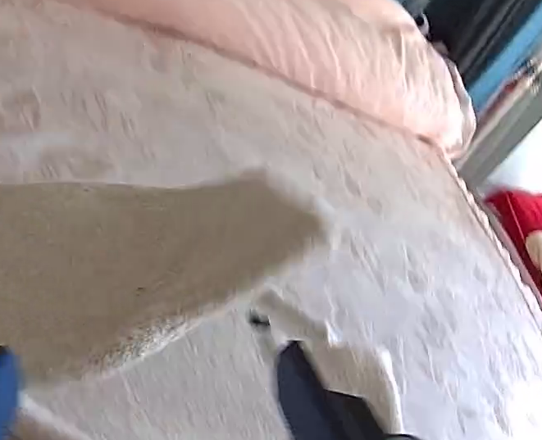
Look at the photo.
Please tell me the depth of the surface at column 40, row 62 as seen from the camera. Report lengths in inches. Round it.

19 in.

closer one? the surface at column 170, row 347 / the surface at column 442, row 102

The surface at column 170, row 347.

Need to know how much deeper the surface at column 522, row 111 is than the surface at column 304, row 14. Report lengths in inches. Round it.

40 in.

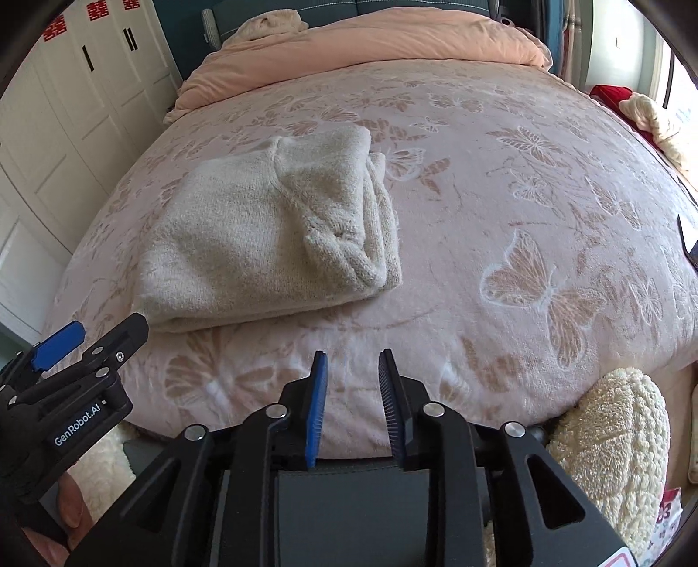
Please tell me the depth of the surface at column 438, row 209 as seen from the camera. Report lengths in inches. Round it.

10 in.

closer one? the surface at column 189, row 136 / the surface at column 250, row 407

The surface at column 250, row 407.

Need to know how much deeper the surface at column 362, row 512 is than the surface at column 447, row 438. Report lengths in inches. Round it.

4 in.

